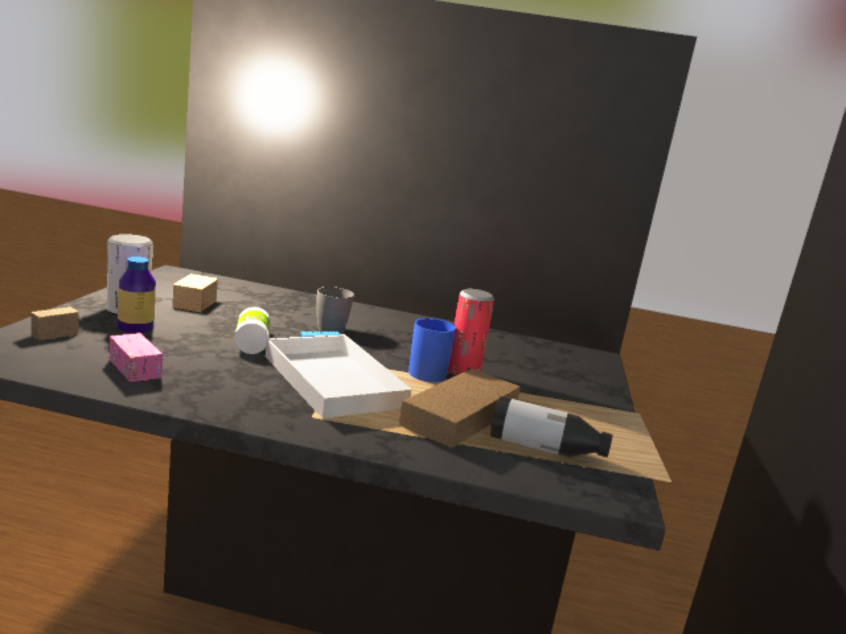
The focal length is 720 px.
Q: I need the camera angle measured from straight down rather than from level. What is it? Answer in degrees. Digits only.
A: 73
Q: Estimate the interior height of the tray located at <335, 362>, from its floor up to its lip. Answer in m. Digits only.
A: 0.026
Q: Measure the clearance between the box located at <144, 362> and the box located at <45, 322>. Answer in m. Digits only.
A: 0.106
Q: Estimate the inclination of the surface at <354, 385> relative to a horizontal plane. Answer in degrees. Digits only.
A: 0
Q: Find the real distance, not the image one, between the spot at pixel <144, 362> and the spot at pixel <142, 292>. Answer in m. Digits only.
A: 0.184
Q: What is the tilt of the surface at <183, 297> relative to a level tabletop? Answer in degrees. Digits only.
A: 90
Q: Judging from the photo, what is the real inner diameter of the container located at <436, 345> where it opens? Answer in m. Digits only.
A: 0.058
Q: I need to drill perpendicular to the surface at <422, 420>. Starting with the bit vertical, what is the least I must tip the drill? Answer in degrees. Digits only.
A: 90
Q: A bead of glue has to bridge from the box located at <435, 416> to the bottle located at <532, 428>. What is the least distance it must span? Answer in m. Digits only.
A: 0.009
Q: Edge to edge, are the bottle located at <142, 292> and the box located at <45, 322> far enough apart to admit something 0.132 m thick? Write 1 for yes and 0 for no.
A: 0
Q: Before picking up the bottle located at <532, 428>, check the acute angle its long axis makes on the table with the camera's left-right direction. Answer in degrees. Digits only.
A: 16
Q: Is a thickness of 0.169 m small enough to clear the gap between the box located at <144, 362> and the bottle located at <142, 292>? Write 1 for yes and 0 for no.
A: 0
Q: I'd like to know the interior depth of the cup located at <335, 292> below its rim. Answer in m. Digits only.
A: 0.063
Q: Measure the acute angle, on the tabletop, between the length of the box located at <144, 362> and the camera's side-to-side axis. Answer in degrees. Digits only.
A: 50
